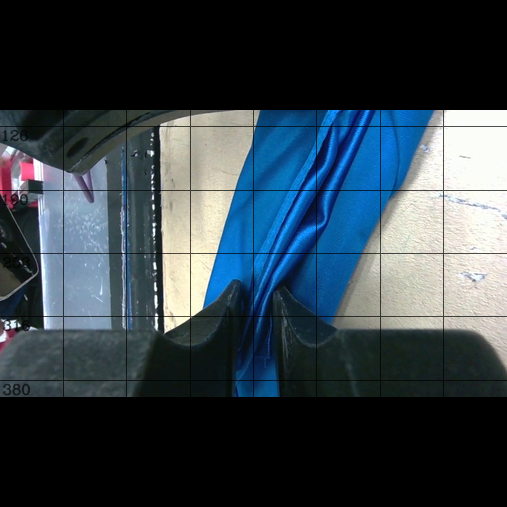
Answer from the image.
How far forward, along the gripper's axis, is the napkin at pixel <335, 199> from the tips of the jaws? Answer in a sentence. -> In the pointing direction, the distance still to close between the jaws and the napkin at pixel <335, 199> is 1.4 cm.
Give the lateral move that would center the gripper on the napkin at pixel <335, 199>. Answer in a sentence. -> The sideways correction needed to align the end effector with the napkin at pixel <335, 199> is 3.7 cm to the right.
